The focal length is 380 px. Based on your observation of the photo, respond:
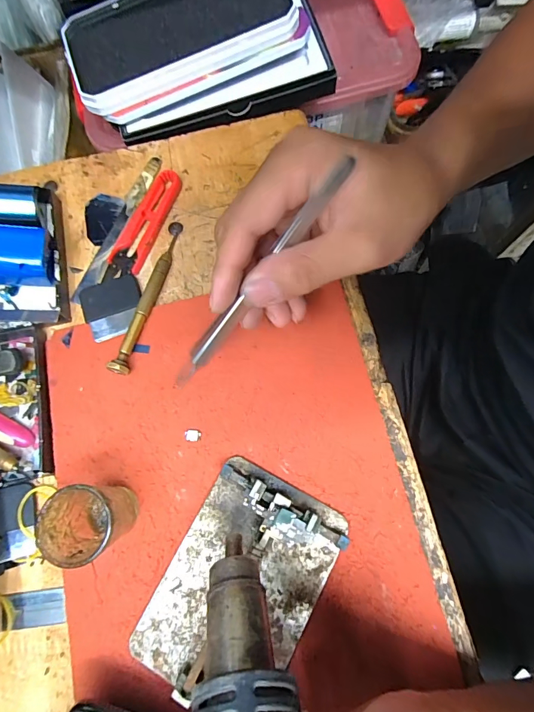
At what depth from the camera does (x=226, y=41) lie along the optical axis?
27.6 centimetres

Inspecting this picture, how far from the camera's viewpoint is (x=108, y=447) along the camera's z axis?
23.8 cm

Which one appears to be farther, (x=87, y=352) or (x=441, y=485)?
(x=441, y=485)

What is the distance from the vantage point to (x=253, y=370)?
0.246m

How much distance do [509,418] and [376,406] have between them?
196 mm

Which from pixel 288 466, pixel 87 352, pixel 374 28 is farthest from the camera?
pixel 374 28

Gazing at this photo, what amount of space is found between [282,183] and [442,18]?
1.478 feet

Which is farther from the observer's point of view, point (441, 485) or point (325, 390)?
point (441, 485)

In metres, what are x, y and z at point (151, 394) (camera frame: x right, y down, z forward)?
(-0.075, 0.025, 0.246)

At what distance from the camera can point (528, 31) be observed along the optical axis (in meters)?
0.256

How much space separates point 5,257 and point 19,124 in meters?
0.245

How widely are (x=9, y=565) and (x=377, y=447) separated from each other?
228 mm

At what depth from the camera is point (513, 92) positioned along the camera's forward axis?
0.233 meters

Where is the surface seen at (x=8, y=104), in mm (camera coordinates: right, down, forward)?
(-258, -250, 378)

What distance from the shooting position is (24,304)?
269mm

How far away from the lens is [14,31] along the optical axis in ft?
1.474

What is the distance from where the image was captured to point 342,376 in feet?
0.802

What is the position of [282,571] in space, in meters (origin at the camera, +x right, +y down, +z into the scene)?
(0.009, 0.120, 0.212)

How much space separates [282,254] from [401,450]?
14.1 cm

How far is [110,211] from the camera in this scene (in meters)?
0.285

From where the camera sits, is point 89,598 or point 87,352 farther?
point 87,352

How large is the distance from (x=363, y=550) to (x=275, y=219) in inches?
7.34

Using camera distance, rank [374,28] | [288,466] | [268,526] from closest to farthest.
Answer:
[268,526] → [288,466] → [374,28]
